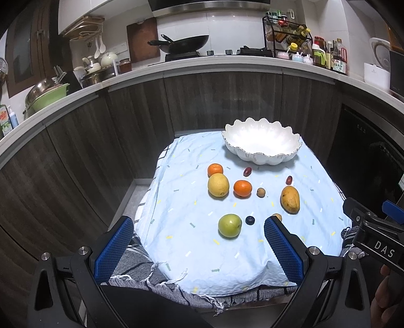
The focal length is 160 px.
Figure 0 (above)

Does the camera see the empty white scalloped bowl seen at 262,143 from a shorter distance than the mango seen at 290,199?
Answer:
no
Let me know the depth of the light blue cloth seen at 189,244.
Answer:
294 mm
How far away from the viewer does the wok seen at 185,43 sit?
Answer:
735 mm
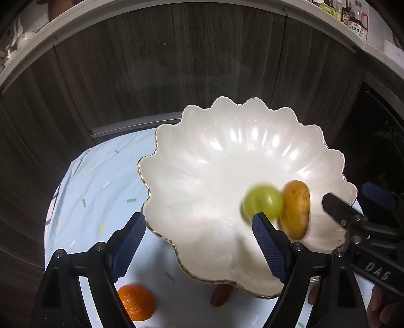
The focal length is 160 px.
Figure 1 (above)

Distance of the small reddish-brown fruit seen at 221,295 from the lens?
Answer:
124 mm
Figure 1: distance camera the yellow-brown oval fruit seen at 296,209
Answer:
155 mm
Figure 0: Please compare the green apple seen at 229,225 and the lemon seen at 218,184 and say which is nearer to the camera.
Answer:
the green apple
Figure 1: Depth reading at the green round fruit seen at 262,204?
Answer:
163 mm
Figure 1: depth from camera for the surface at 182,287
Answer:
140 mm
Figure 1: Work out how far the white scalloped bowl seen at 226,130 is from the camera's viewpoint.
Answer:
261 mm
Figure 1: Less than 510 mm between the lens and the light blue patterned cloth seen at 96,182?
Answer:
yes
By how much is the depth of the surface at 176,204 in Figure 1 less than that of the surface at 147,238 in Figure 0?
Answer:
120 mm
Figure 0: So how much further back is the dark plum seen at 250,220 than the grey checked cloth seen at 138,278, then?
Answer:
147 mm
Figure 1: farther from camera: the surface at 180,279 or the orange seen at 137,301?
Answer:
the surface at 180,279
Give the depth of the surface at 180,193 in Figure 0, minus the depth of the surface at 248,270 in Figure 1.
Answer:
283 mm
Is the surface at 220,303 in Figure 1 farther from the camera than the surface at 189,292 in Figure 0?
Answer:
no
